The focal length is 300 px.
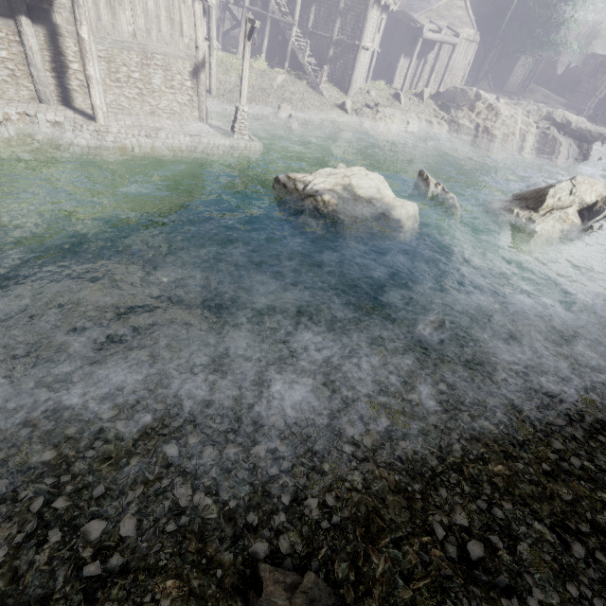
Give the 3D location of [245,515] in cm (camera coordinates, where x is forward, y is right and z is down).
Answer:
(444, -84, 311)

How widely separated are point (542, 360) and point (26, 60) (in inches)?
879

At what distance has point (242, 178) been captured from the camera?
15.3m

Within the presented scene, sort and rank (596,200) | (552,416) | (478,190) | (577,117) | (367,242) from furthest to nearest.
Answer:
(577,117)
(478,190)
(596,200)
(367,242)
(552,416)

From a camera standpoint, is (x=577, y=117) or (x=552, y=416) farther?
(x=577, y=117)

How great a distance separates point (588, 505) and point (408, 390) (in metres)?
3.31

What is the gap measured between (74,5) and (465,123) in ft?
100

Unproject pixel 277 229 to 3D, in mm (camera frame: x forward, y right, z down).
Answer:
(12398, -1027, -3003)

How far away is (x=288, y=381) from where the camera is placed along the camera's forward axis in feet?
21.9

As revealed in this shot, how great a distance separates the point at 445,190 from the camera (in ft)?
51.8

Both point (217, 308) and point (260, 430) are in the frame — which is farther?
point (217, 308)

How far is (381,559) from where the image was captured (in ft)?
13.6

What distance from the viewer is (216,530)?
4.24 metres

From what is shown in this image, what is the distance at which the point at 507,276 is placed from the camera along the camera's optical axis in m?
13.4

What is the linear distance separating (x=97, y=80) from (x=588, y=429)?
2013 centimetres

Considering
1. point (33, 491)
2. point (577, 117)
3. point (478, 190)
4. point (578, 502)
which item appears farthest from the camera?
point (577, 117)

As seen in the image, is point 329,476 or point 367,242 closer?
point 329,476

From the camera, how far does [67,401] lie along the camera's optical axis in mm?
5609

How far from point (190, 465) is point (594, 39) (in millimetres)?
115863

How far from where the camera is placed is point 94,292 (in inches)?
319

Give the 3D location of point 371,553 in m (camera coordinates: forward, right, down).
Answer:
(4.20, 0.95, 3.47)

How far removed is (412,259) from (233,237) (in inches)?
289

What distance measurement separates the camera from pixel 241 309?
8516 millimetres
